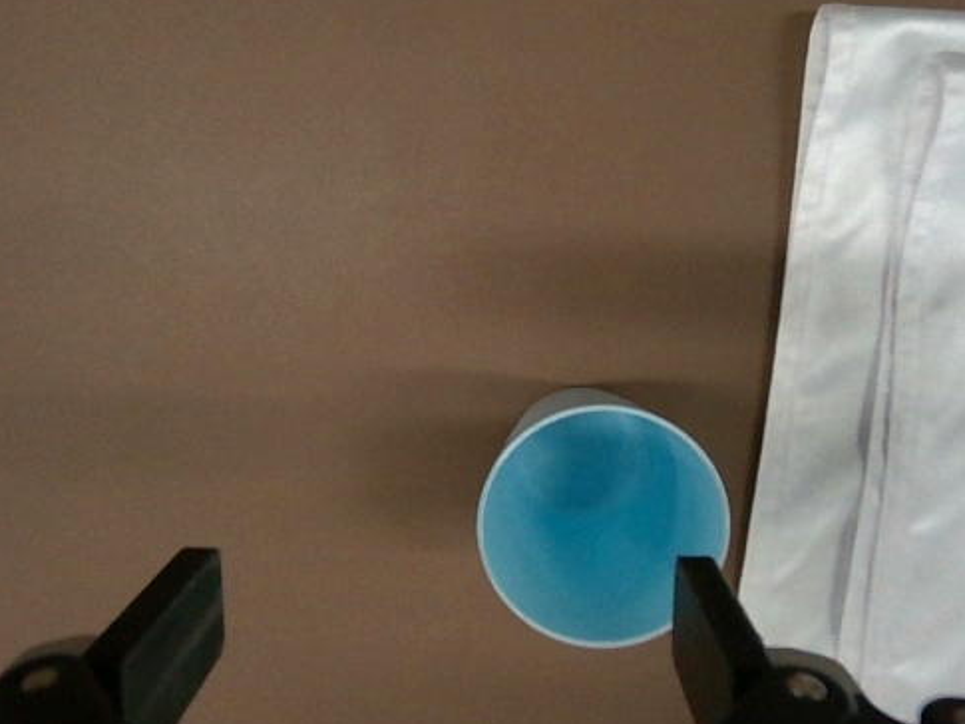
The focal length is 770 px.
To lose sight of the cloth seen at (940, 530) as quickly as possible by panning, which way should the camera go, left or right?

Left

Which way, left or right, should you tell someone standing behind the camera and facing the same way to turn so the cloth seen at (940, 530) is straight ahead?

Right

